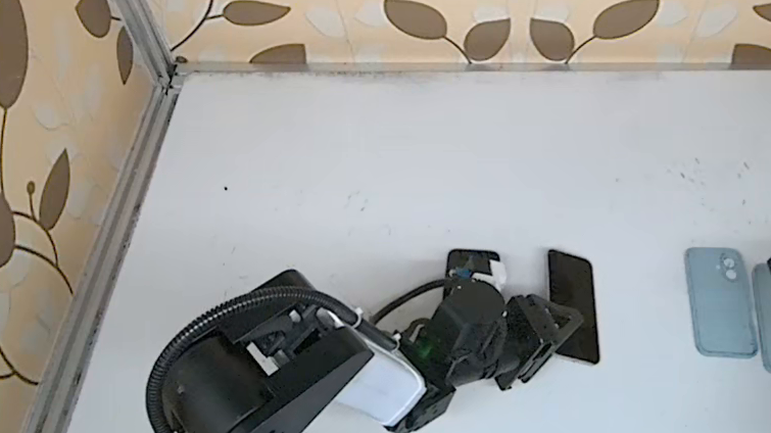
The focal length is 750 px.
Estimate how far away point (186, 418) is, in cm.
49.8
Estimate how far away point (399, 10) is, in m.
1.183
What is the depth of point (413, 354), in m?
0.766
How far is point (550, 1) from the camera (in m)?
1.162
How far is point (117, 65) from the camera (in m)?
1.152
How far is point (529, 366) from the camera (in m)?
0.829
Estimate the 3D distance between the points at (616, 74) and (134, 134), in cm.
78.4
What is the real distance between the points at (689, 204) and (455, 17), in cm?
45.5
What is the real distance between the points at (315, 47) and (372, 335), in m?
0.724
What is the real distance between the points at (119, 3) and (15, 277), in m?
0.447
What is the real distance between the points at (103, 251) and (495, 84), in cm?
63.5
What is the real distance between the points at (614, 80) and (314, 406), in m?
0.836
